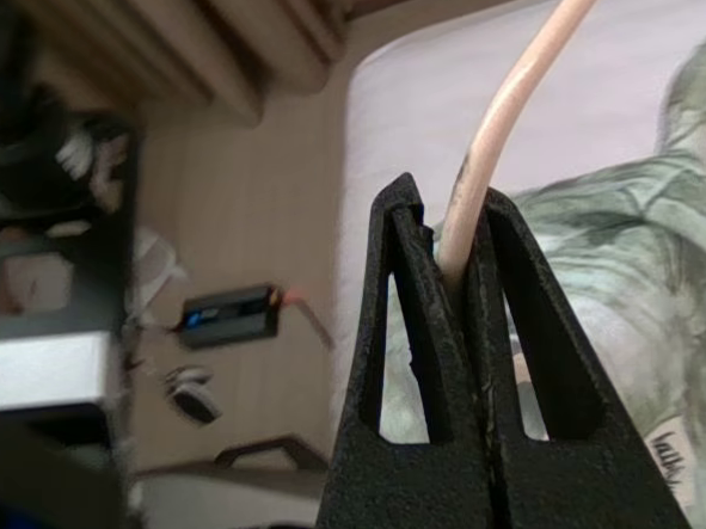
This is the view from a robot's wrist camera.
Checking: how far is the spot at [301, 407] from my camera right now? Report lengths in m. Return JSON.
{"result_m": 1.51}

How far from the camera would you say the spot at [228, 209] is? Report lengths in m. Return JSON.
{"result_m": 1.82}

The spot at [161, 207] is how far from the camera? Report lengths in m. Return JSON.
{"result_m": 1.90}

